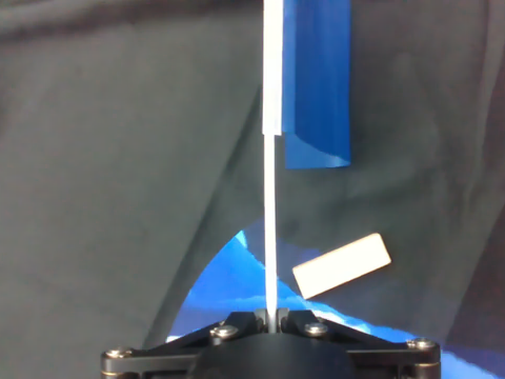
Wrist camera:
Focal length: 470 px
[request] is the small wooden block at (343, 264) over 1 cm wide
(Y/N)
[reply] Y
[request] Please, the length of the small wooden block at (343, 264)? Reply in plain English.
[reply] It's about 7.5 cm long.
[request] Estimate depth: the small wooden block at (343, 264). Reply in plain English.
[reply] 37.9 cm from the camera.
